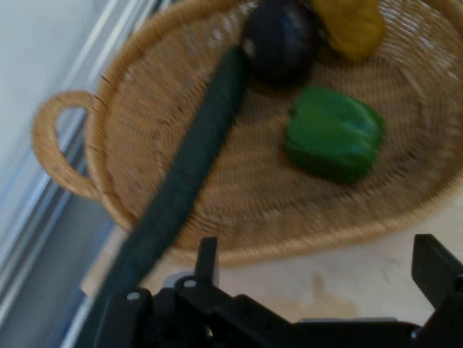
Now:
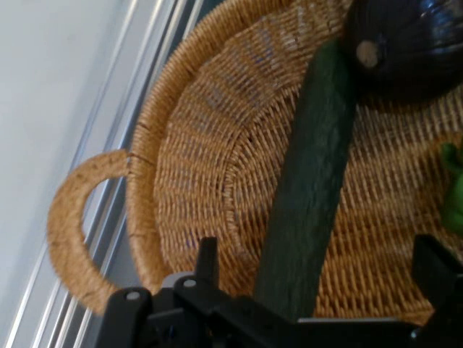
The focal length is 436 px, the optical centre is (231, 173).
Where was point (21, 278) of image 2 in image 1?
out of view
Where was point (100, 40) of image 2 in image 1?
[76, 36]
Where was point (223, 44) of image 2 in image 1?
[166, 37]
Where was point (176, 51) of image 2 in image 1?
[132, 35]
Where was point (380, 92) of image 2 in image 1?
[260, 77]
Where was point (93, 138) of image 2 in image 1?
hidden
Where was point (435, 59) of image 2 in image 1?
[288, 55]
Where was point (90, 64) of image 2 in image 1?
[66, 51]
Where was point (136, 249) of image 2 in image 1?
[89, 156]
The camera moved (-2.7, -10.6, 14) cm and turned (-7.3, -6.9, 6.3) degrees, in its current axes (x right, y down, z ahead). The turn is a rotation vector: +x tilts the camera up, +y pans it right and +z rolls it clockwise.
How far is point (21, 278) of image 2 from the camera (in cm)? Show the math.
Match in image 1: out of view, so can't triangulate
Depth by eye ≈ 41.5 cm
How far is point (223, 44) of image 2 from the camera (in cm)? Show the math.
Match in image 1: (166, 37)
Lens distortion: small
Corrected for the turn = (166, 37) rotated by (7.3, 6.9, -6.3) degrees = (199, -19)
Disparity in y = -19 - 44 = -63 px
Pixels from centre = -19 - 173 = -192 px
Depth = (focal length · move down - pixels from centre · move ahead) / disparity = (436 · (-10.6) - (-192) · 14) / (-63) = (-4621.6 - (-2688)) / (-63) = -1933.6 / (-63) = 30.7 cm
